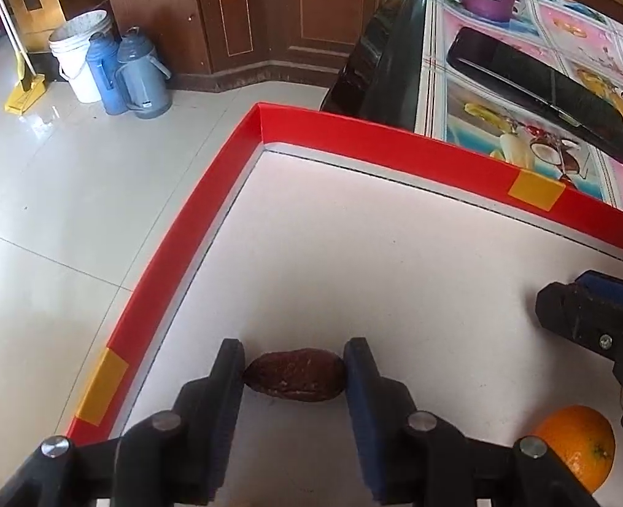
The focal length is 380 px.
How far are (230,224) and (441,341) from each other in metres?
0.10

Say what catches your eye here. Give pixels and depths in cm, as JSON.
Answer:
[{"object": "tray", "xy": [421, 259], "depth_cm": 15.1}]

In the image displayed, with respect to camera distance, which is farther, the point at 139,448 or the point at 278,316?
the point at 278,316

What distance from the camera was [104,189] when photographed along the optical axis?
3.834 ft

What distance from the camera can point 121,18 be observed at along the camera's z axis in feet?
3.80

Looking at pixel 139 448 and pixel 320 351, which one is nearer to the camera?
pixel 139 448

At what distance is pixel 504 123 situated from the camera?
224 mm

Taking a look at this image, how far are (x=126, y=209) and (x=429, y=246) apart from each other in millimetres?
1177

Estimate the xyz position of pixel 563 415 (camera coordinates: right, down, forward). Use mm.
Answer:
(85, 54, 97)

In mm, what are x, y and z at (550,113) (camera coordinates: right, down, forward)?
(181, -104, 228)

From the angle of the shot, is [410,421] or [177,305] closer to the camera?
[410,421]

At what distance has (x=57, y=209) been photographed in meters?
1.12

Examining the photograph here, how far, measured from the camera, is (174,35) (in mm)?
1201

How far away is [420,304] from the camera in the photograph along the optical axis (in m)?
0.14

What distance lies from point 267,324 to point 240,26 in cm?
141.6

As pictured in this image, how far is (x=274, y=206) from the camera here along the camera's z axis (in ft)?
0.53

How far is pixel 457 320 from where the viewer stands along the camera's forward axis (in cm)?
13.7

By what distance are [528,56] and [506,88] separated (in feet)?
0.23
